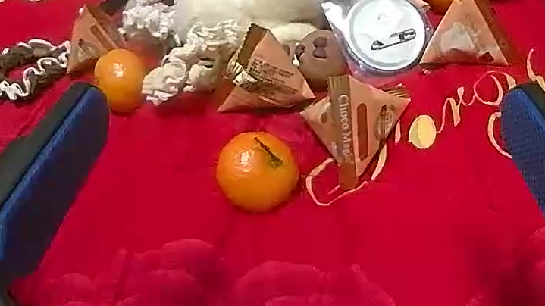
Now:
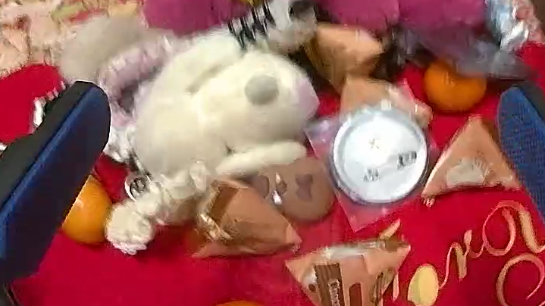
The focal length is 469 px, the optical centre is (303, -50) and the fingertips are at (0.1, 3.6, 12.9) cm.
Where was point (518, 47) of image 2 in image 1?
out of view
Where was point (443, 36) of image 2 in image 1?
out of view
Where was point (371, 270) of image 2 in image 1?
[376, 97]
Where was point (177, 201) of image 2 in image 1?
[211, 53]
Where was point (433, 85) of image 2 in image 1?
out of view
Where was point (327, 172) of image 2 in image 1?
[339, 40]
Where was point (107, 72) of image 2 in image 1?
out of view
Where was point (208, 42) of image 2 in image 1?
out of view
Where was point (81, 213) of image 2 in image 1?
[120, 79]
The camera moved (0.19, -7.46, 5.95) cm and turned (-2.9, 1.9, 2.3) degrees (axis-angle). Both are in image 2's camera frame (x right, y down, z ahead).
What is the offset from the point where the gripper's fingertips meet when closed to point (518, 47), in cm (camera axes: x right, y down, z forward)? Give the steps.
In image 1: out of view, so can't triangulate
Estimated depth ≈ 27.4 cm
Right of the camera ≈ 13.8 cm
Down from the camera ≈ 6.2 cm
Offset = (right, down, depth) - fingertips = (13.8, 6.2, 27.4) - (0.1, 3.6, 12.9) = (13.7, 2.6, 14.5) cm
Would closing now pinch that exact spot? no
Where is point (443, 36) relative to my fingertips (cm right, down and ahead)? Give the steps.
In image 1: out of view, so can't triangulate
Estimated depth ≈ 27.4 cm
Right of the camera ≈ 8.5 cm
Down from the camera ≈ 5.3 cm
Offset = (right, down, depth) - fingertips = (8.5, 5.3, 27.4) - (0.1, 3.6, 12.9) = (8.4, 1.7, 14.5) cm
Would closing now pinch that exact spot? no
